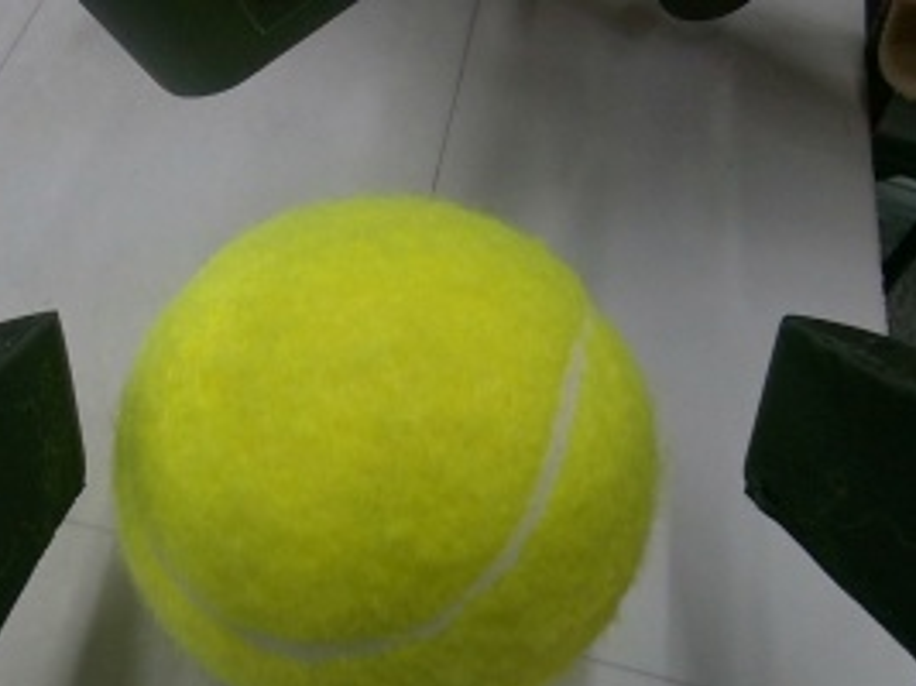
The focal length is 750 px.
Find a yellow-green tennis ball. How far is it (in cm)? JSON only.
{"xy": [385, 447], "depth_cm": 6.8}
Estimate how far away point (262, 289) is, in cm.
7.8
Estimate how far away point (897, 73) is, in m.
0.18
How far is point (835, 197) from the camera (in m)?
0.18
